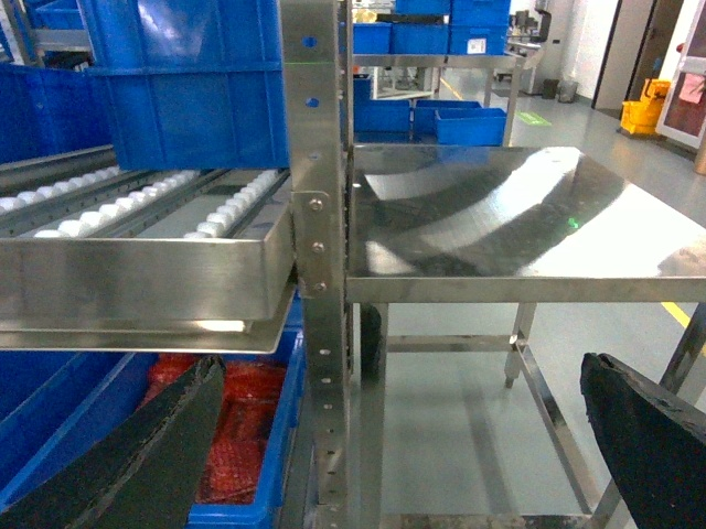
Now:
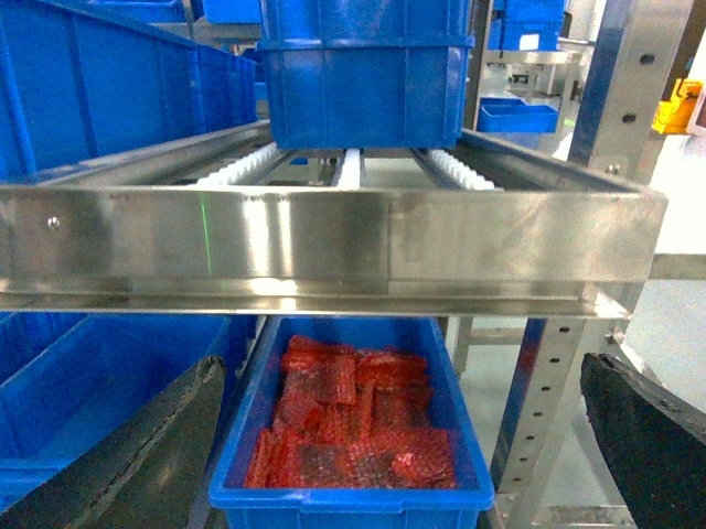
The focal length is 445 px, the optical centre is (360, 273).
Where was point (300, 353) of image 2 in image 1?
[168, 365]
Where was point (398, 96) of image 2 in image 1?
[226, 119]
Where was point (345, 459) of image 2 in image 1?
hidden
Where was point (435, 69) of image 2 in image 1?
[256, 94]
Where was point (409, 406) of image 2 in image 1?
[263, 417]
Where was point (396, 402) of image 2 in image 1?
[250, 413]
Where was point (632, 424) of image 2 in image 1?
on the gripper
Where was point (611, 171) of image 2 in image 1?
[311, 205]
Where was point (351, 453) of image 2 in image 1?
hidden
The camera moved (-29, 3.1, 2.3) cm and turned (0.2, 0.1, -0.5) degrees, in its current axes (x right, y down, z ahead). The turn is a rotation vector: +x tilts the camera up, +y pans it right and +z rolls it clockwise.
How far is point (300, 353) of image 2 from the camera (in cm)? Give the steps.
Same point in image 1: (168, 365)
Lens distortion: small
With the camera's turn undone = (168, 365) rotated by (-0.2, -0.1, 0.5) degrees = (166, 365)
Parallax in x = 166 - 300 = -134 px
Pixels from centre = 166 - 360 = -194 px
Depth = (focal length * move right - pixels from centre * move ahead) / parallax = (445 * (-29) - (-194) * 2.3) / (-134) = (-12905 - (-446.2)) / (-134) = -12458.8 / (-134) = 93.0 cm
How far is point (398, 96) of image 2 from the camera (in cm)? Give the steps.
Same point in image 1: (226, 119)
Lens distortion: small
With the camera's turn undone = (226, 119) rotated by (-0.2, -0.1, 0.5) degrees = (227, 119)
Parallax in x = 227 - 398 = -171 px
Pixels from centre = 227 - 360 = -133 px
Depth = (focal length * move right - pixels from centre * move ahead) / parallax = (445 * (-29) - (-133) * 2.3) / (-171) = (-12905 - (-305.9)) / (-171) = -12599.1 / (-171) = 73.7 cm
